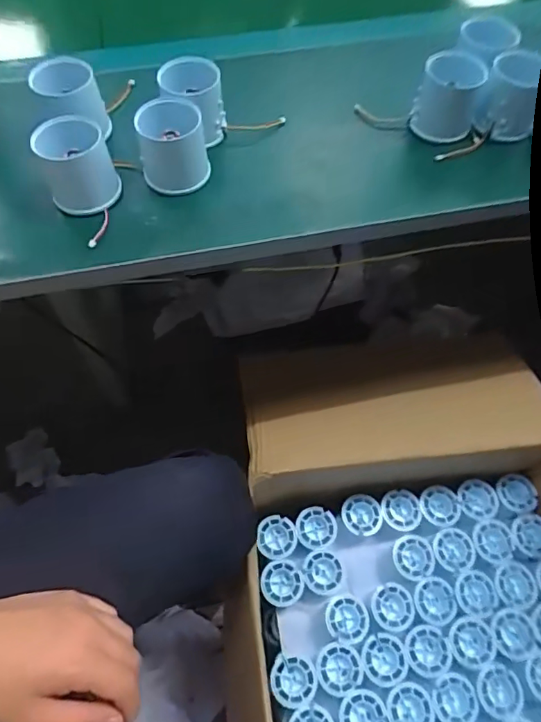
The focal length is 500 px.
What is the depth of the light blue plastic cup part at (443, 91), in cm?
44.3
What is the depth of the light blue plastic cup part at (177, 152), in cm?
40.6
